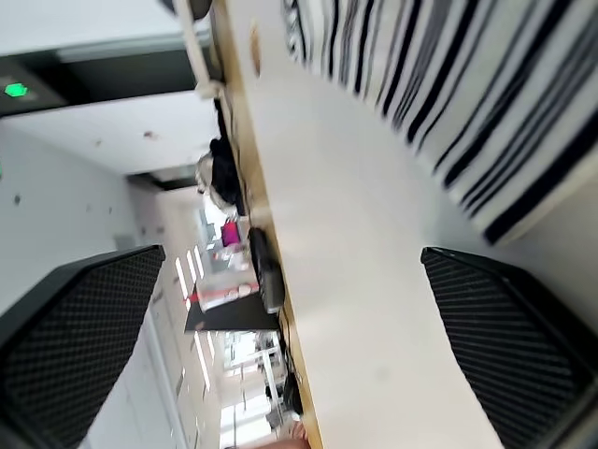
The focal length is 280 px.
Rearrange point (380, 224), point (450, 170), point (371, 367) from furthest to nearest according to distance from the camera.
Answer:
point (371, 367) > point (380, 224) > point (450, 170)

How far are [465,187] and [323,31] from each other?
0.108 meters

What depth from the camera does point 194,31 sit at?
0.553 metres

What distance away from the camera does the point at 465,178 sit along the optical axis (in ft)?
0.258

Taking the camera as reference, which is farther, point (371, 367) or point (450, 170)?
point (371, 367)

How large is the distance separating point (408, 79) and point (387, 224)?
0.180ft

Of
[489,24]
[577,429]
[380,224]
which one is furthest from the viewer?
[380,224]

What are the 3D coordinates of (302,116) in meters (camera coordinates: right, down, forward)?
(0.001, -0.086, 0.196)

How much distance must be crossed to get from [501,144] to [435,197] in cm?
2.6

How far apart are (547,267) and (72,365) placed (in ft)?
0.325

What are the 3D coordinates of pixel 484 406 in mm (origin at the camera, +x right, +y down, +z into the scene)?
(43, 39, 66)

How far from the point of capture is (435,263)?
81mm

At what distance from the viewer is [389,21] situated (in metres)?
0.092

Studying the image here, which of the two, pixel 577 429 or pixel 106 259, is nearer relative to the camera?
pixel 577 429

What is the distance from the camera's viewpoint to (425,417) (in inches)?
5.11

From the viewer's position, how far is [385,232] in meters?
0.126

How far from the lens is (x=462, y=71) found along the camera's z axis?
72 millimetres

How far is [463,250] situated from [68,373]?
0.100 m

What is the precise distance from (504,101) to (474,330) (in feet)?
0.172

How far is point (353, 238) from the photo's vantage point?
6.32 inches

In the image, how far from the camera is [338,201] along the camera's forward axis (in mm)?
168

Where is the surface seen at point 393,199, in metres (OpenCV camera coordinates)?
(0.038, -0.016, 0.114)

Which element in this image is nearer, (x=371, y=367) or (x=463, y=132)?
(x=463, y=132)
